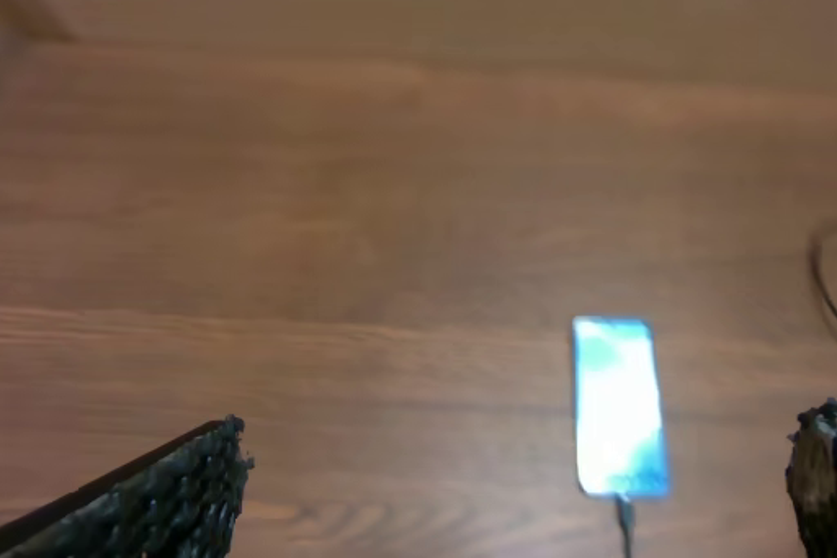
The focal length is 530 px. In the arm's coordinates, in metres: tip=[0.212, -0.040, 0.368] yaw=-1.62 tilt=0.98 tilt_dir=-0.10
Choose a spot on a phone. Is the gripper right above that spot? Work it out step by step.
Phone: at (622, 450)
Where the gripper would land: (458, 540)
Error right in the picture ≈ 0.140 m
Error up in the picture ≈ 0.071 m
Picture right, in the arm's axes = (cos(yaw), sin(yaw)) = (cos(-1.62), sin(-1.62)) = (-0.049, -0.999)
Picture up, in the arm's axes = (-sin(yaw), cos(yaw)) = (0.999, -0.049)
Move = error right * picture right + error up * picture up = 0.140 * (-0.049, -0.999) + 0.071 * (0.999, -0.049) = (0.064, -0.143) m
Target = tip + move = (0.212, -0.040) + (0.064, -0.143) = (0.276, -0.183) m
Length of the move = sqrt(0.064^2 + (-0.143)^2) = 0.157 m
Lined up (within 0.02 m)? 0.157 >= 0.02, so no
